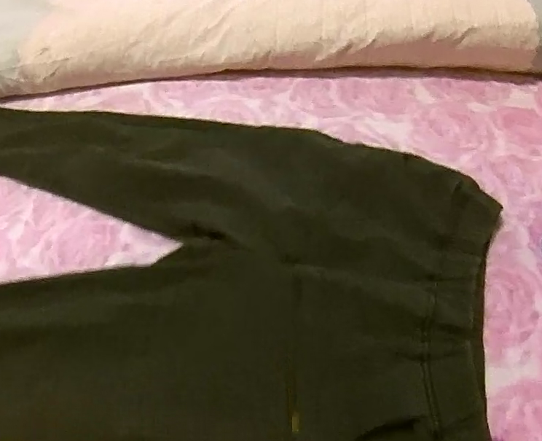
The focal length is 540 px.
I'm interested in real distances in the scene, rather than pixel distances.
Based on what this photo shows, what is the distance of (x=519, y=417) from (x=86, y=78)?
2.654 ft

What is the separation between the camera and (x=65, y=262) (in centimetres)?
60.5

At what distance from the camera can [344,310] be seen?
497mm

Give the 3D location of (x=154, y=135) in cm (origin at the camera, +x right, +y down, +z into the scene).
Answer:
(-15.9, -12.2, 74.5)

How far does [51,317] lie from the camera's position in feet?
1.690

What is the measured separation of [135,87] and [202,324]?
51.7 centimetres

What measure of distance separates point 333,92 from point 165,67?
269 mm

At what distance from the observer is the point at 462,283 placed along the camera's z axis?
1.691 ft

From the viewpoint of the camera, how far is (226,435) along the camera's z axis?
42.1cm

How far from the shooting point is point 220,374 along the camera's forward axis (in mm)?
461

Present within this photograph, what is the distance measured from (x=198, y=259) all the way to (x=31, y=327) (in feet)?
0.606

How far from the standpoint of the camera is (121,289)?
53.8 centimetres

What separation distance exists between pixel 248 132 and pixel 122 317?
321 millimetres

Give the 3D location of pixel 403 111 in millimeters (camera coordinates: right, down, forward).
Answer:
(192, -165, 774)

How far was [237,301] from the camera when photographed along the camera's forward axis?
50.8cm

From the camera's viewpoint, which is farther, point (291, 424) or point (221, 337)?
point (221, 337)

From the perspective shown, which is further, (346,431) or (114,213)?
(114,213)

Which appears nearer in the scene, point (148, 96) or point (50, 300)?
point (50, 300)

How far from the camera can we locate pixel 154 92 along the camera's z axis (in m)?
0.853

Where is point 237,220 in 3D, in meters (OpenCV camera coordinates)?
(-0.036, 0.000, 0.581)

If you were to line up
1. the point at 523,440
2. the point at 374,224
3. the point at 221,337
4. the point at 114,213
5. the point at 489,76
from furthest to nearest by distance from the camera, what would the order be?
the point at 489,76
the point at 114,213
the point at 374,224
the point at 221,337
the point at 523,440

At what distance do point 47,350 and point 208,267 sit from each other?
0.589 feet

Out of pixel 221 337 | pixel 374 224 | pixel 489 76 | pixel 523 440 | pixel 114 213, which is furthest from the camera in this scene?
pixel 489 76
